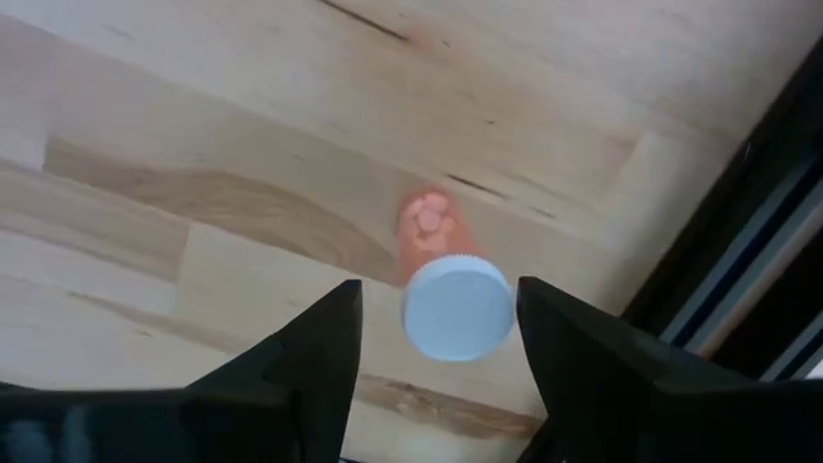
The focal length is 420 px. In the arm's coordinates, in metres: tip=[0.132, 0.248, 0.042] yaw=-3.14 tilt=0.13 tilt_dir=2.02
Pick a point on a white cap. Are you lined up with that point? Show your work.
White cap: at (458, 301)
Going straight down, the gripper lands at: (450, 300)
Error right in the image ≈ 0.000 m
Error up in the image ≈ 0.009 m
Image right, in the arm's axes = (cos(yaw), sin(yaw)) = (cos(-3.14), sin(-3.14)) = (-1.000, -0.002)
Image up, in the arm's axes = (-sin(yaw), cos(yaw)) = (0.002, -1.000)
Move = error right * image right + error up * image up = 0.000 * (-1.000, -0.002) + 0.009 * (0.002, -1.000) = (0.000, -0.009) m
Goal = tip + move = (0.132, 0.248) + (0.000, -0.009) = (0.132, 0.239) m
Length of the move = sqrt(0.000^2 + (-0.009)^2) = 0.009 m
Lined up (within 0.02 m)? 0.009 < 0.02, so yes
